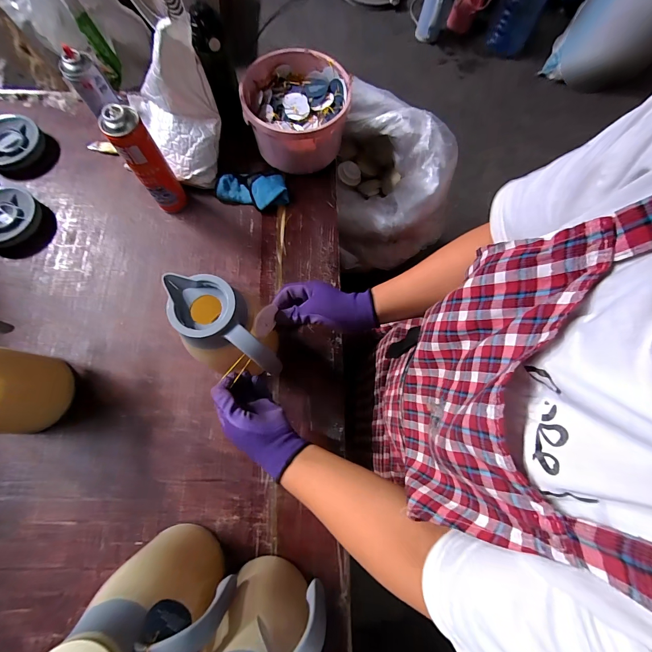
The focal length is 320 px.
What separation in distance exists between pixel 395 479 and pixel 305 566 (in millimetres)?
210

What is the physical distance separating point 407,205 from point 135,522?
2.931 ft

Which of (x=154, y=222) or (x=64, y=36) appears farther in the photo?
(x=64, y=36)

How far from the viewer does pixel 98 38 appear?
1.312 m

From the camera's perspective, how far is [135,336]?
63.0cm

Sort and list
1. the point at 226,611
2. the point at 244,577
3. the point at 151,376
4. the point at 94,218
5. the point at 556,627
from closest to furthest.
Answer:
1. the point at 556,627
2. the point at 226,611
3. the point at 244,577
4. the point at 151,376
5. the point at 94,218

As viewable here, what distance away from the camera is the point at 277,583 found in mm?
463

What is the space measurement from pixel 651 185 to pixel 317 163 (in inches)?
24.86

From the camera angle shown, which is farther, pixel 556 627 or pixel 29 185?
pixel 29 185

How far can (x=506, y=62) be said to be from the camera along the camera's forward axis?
182.3 centimetres

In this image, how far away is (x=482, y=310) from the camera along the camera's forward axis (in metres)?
0.271

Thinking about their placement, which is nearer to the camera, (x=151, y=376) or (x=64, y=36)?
(x=151, y=376)

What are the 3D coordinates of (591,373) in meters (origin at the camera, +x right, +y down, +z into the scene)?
(0.153, 0.027, 0.183)

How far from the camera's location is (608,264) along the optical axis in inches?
7.60

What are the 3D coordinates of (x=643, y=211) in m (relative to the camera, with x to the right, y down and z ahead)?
(0.182, -0.066, 0.182)

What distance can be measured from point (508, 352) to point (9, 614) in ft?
2.671

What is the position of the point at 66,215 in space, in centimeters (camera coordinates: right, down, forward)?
(-58.9, -25.1, 72.0)

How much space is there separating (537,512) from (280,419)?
12.55 inches

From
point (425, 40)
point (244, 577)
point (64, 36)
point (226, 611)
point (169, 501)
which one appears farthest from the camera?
point (425, 40)

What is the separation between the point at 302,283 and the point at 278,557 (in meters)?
0.448

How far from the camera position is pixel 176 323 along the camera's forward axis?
39.7 cm

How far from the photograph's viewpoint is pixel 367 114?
0.859 meters

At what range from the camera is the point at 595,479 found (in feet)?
0.535
